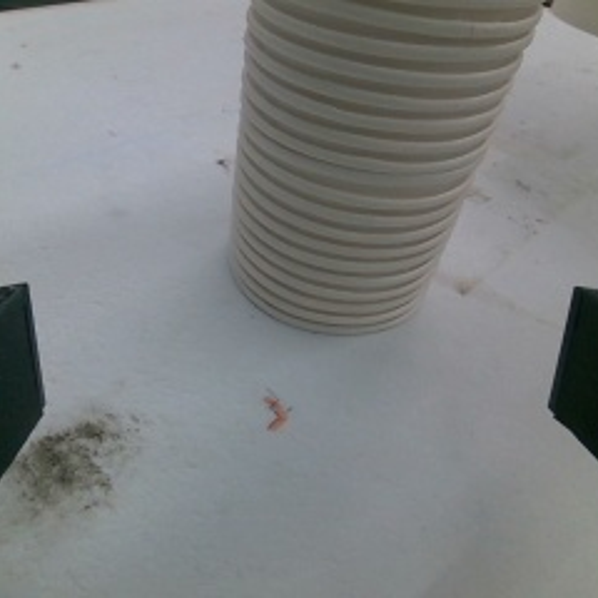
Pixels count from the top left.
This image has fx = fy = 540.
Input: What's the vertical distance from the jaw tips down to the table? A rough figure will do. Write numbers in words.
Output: Four centimetres.
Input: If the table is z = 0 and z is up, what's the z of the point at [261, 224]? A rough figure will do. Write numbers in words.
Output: Three centimetres.
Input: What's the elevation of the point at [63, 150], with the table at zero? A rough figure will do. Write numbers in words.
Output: Zero centimetres.
